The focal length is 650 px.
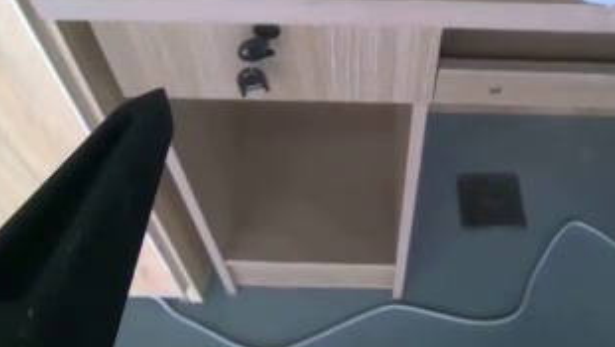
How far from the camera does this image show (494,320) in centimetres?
105.5

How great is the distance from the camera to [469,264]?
3.628 ft

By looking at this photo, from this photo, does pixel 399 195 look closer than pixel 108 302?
No

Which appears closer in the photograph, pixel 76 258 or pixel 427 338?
pixel 76 258

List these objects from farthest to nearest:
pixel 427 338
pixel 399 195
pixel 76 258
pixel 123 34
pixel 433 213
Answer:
1. pixel 433 213
2. pixel 427 338
3. pixel 399 195
4. pixel 123 34
5. pixel 76 258

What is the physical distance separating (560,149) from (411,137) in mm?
645

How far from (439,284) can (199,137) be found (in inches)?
20.01

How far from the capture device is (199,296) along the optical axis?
3.501 ft

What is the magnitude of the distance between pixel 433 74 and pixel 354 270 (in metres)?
0.49

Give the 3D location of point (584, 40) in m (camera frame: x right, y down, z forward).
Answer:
(0.250, -0.119, 0.561)

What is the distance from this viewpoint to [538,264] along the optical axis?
3.601 ft

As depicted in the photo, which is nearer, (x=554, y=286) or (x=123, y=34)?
(x=123, y=34)

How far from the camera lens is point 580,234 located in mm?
1122

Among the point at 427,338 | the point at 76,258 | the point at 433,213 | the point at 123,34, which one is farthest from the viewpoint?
the point at 433,213

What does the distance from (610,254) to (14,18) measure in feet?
3.25

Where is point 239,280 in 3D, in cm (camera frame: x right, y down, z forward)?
(-11.1, 17.6, 107.4)

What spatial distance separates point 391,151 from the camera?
1071 millimetres

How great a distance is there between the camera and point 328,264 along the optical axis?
3.236 feet

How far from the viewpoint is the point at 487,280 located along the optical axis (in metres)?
1.09

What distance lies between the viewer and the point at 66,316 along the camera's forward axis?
89 mm

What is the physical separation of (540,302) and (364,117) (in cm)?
43.1

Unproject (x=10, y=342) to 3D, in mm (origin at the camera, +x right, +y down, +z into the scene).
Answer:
(-34, 19, 78)

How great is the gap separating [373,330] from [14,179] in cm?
59.3
